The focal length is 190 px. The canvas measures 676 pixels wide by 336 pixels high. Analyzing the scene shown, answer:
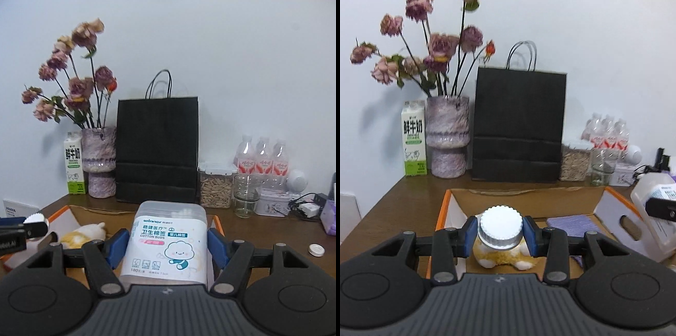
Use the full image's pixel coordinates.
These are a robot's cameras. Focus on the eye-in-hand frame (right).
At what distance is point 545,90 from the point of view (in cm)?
49.7

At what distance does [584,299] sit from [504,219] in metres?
0.10

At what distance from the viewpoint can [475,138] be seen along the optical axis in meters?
0.53

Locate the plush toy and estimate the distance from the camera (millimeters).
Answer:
(502, 256), 235 millimeters

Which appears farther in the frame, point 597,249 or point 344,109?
point 344,109

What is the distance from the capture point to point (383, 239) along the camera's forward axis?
275mm

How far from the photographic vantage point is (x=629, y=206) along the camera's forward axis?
0.994 feet

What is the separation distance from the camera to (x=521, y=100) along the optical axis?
1.666 ft

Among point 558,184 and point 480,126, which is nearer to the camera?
point 480,126

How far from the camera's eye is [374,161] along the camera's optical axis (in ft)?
2.08

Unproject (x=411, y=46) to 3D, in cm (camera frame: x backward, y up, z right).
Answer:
(-51.3, 42.5, -33.2)

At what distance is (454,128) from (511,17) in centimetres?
43.3

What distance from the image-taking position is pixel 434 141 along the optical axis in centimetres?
51.0

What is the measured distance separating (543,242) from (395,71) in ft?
1.59

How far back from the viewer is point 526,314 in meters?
0.04

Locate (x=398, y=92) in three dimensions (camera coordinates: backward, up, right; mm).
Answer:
(-564, 269, -381)

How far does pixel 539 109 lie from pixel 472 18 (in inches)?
15.72

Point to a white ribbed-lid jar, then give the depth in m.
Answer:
(501,227), 0.141 m
